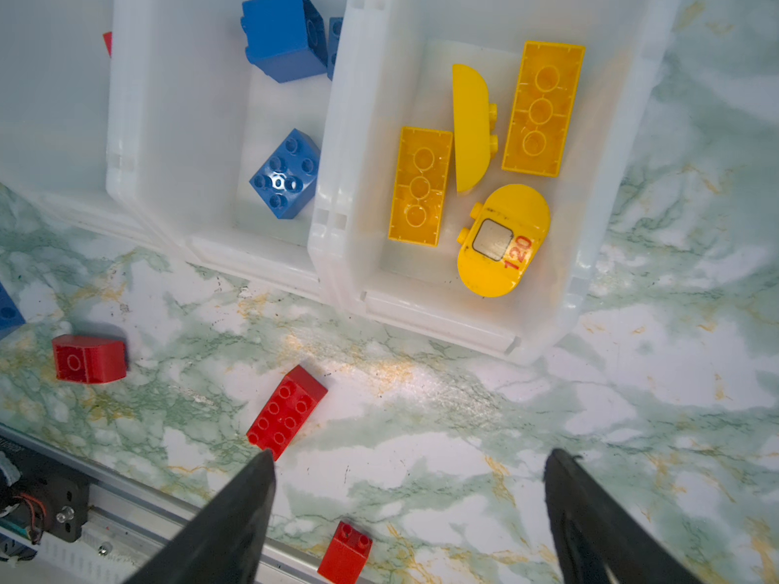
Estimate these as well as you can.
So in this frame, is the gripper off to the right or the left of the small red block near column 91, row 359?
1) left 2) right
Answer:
2
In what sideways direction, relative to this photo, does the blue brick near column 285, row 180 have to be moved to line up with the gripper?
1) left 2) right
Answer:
2
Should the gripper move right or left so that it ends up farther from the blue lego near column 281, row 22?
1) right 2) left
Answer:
1
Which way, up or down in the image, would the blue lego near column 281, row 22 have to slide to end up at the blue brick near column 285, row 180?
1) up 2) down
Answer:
2
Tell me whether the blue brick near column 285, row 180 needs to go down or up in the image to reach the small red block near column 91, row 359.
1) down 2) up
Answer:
1
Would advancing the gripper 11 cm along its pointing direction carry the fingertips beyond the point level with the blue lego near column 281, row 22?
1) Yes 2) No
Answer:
2
